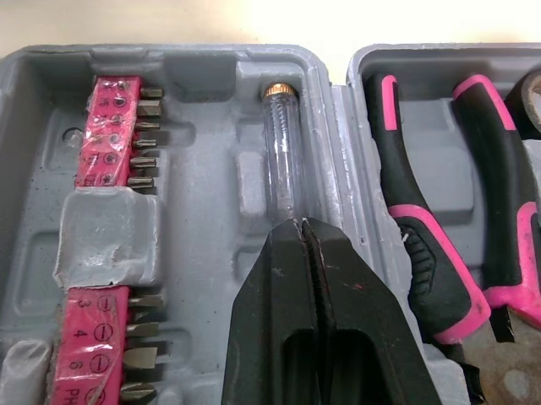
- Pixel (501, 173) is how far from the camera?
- 0.110 meters
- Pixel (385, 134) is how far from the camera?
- 0.113 meters
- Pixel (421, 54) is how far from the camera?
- 0.128 meters
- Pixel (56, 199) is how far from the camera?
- 0.108 meters
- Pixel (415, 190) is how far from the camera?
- 0.107 meters
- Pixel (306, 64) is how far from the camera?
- 0.117 meters
